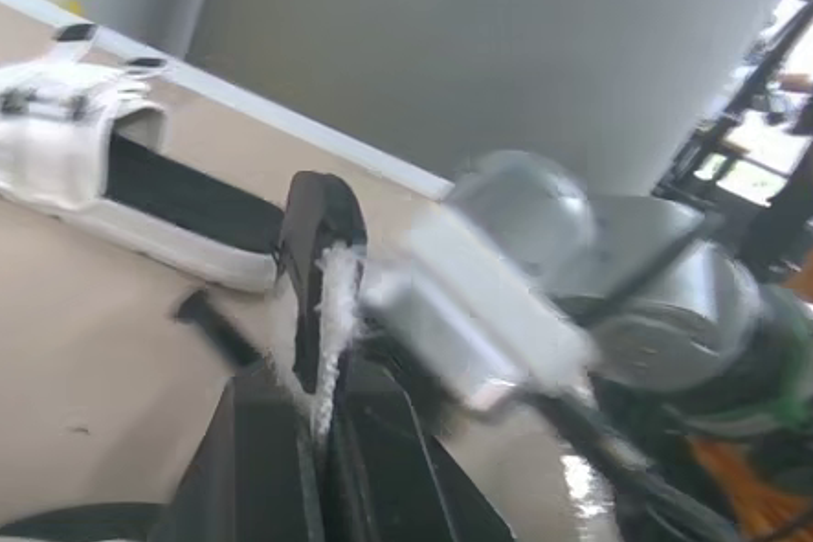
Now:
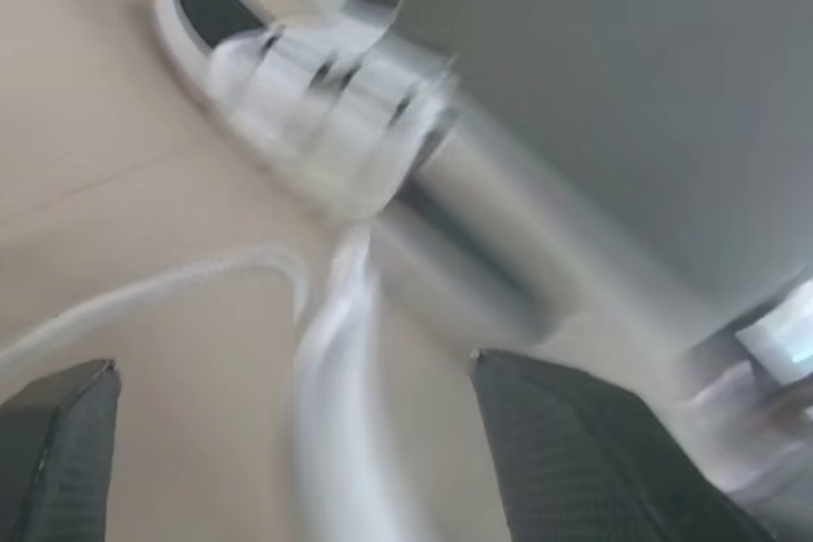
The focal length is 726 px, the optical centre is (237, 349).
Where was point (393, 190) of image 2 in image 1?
[103, 169]
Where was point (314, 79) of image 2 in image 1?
[4, 104]
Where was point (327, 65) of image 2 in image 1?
[14, 89]
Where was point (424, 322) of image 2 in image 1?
[182, 272]
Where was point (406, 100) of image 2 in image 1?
[82, 92]
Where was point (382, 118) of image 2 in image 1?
[62, 113]
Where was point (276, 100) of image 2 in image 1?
out of view
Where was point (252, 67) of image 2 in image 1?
out of view
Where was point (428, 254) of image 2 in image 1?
[155, 213]
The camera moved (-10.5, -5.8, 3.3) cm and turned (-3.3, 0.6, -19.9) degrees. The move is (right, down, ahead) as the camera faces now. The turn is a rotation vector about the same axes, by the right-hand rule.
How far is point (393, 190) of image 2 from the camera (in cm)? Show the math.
Same point in image 1: (103, 169)
Lens distortion: small
With the camera's turn undone = (103, 169) rotated by (3.3, -0.6, 19.9) degrees = (171, 87)
Shift in x = 171 − 393 = -222 px
Pixels from centre = 171 − 237 = -66 px
Depth = (focal length × move right − pixels from centre × move ahead) ÷ shift = (726 × (-10.5) − (-66) × 3.3) ÷ (-222) = (-7623 − (-217.8)) ÷ (-222) = -7405.2 ÷ (-222) = 33.4 cm
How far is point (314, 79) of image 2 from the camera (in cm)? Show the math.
Same point in image 1: (4, 104)
Lens distortion: small
With the camera's turn undone = (4, 104) rotated by (3.3, -0.6, 19.9) degrees = (97, -12)
Shift in x = 97 − 314 = -217 px
Pixels from centre = 97 − 237 = -140 px
Depth = (focal length × move right − pixels from centre × move ahead) ÷ shift = (726 × (-10.5) − (-140) × 3.3) ÷ (-217) = (-7623 − (-462)) ÷ (-217) = -7161 ÷ (-217) = 33.0 cm
